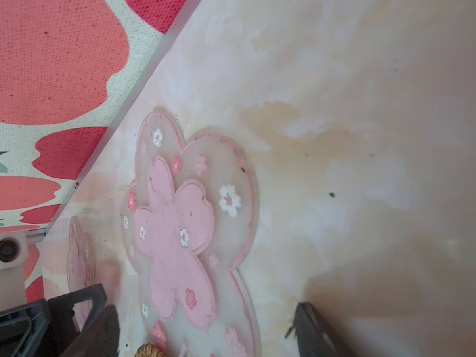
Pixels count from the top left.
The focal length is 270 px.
### Work out how far the pink flower coaster at (188, 216) is from the camera's viewpoint. Use centimeters. No need to be exact.
15 centimeters.

